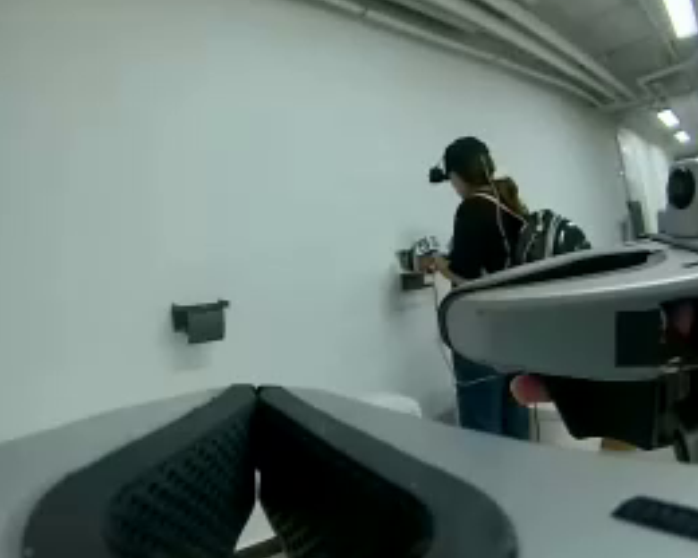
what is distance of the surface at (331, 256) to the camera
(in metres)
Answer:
It's roughly 1.77 meters from the lens.
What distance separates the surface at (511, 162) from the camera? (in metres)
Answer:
Close to 2.86 meters.
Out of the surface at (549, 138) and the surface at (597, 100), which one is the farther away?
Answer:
The surface at (597, 100), by depth.
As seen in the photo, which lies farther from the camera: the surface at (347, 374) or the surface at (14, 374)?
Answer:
Farther: the surface at (347, 374)
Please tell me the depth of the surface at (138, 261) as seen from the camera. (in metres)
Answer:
It's roughly 1.23 meters from the lens.
